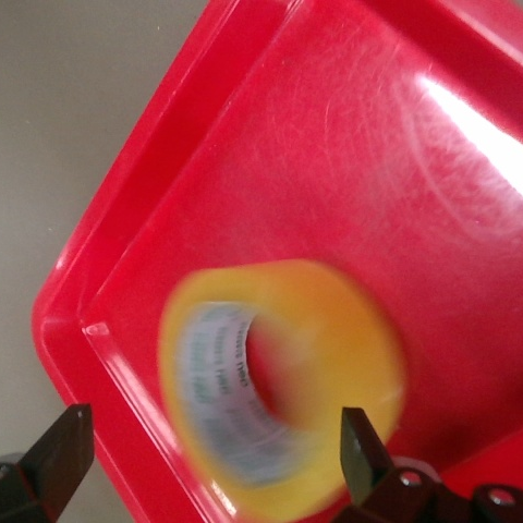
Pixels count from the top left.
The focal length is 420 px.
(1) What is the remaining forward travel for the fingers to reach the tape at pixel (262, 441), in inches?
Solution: Looks like 1.5 in.
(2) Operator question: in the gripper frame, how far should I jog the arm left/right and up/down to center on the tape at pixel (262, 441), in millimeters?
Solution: Shift 18 mm to the right and 32 mm down.
